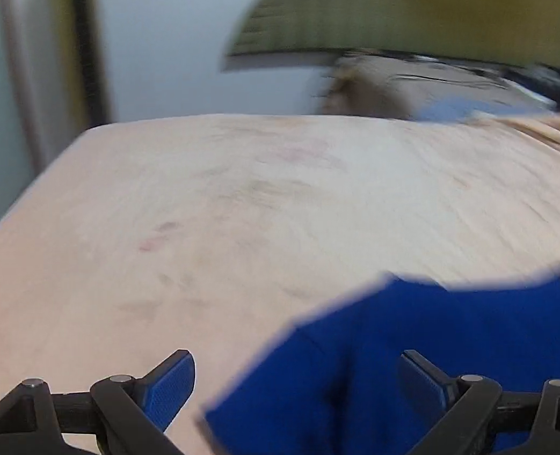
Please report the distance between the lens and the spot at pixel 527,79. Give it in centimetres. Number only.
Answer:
105.0
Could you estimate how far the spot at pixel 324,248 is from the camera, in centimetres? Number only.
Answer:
35.8
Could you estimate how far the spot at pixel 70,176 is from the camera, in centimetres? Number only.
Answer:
47.7
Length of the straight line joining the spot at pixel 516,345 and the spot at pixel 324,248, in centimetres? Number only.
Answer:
18.5
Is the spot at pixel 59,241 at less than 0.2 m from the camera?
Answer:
no
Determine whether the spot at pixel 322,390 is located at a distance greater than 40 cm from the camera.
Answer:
no
